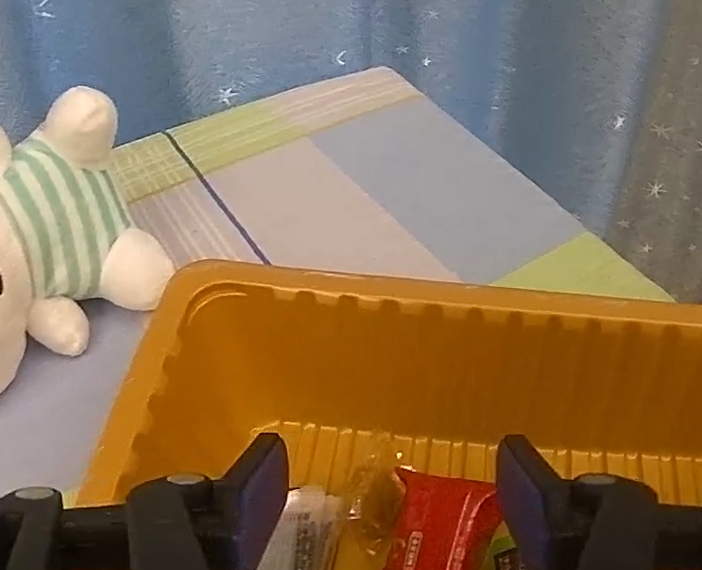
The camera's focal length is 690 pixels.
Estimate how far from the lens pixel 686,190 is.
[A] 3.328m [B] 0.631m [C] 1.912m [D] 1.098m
D
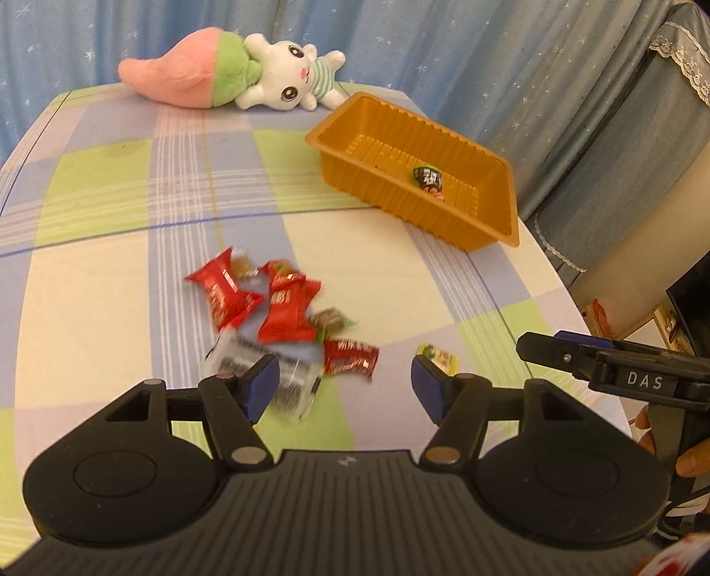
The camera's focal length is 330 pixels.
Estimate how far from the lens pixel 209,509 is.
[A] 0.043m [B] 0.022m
A
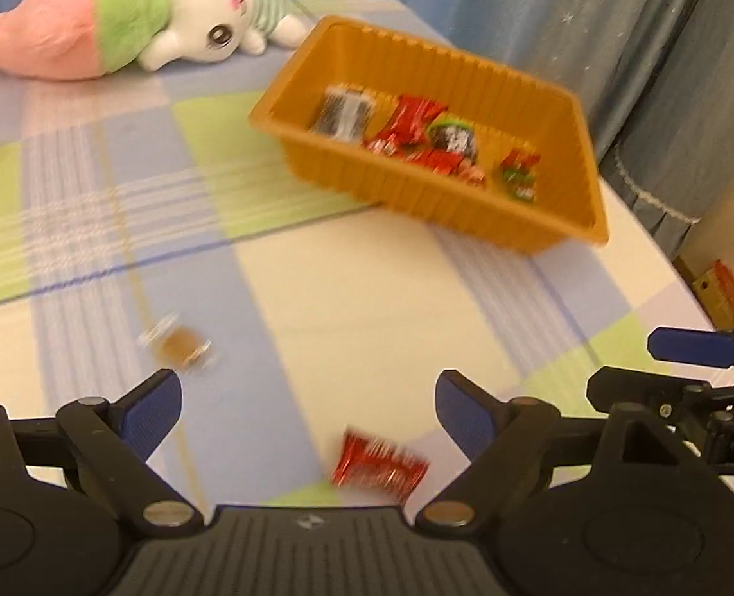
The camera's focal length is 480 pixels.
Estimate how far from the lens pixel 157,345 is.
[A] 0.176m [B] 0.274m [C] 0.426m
B
